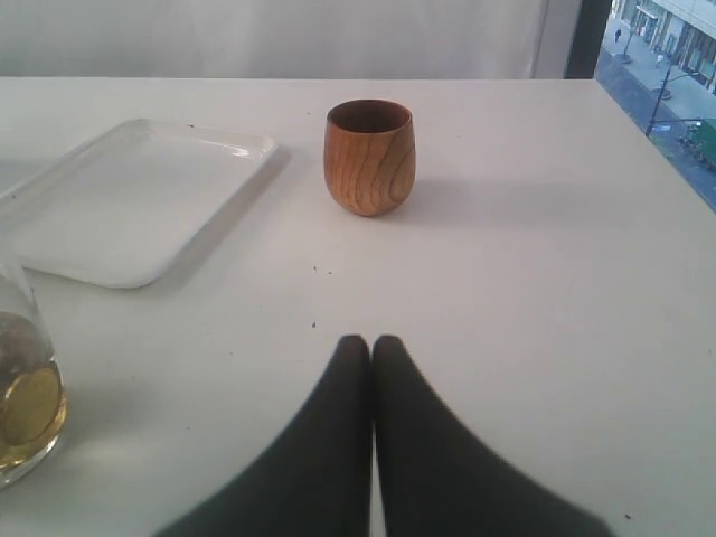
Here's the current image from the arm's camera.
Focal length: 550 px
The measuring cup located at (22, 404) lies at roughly 25 centimeters from the camera.
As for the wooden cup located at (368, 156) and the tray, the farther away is the tray.
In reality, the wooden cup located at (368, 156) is 7 centimeters wide.
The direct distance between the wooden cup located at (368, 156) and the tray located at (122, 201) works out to 22 centimeters.
